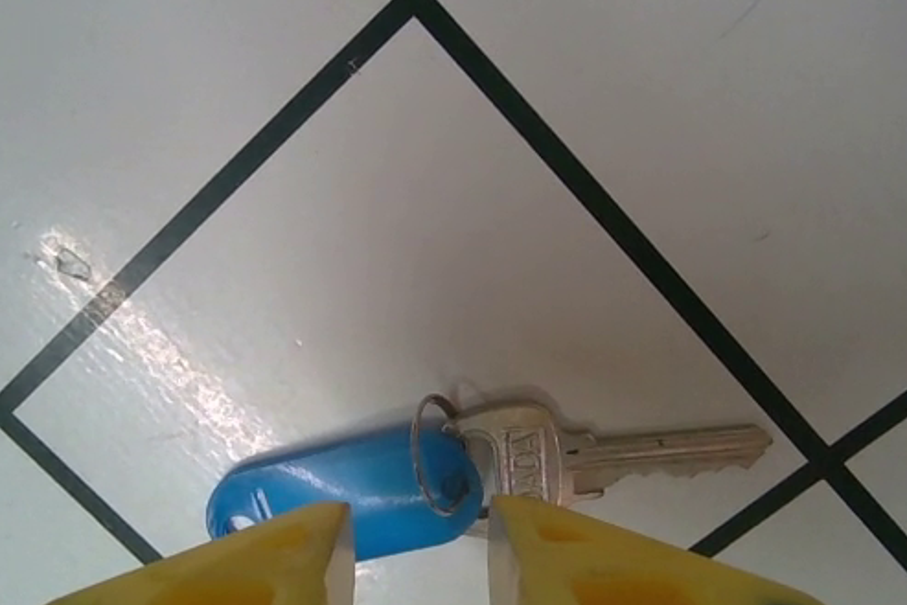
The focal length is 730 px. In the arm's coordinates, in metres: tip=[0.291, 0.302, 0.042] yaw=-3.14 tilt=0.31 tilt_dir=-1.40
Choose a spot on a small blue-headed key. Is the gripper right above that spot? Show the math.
Small blue-headed key: pixel (365, 471)
Spot straight below the gripper: (426, 457)
Error right in the picture: about -0.011 m
Error up in the picture: about -0.003 m
Picture right, in the arm's axes = (cos(yaw), sin(yaw)) = (cos(-3.14), sin(-3.14)) = (-1.000, -0.002)
Picture up, in the arm's axes = (-sin(yaw), cos(yaw)) = (0.002, -1.000)
Move = error right * picture right + error up * picture up = -0.011 * (-1.000, -0.002) + (-0.003) * (0.002, -1.000) = (0.011, 0.003) m
Goal = tip + move = (0.291, 0.302) + (0.011, 0.003) = (0.302, 0.305) m
Distance to move = sqrt(0.011^2 + 0.003^2) = 0.011 m
Lined up (within 0.02 m)? 0.011 < 0.02, so yes
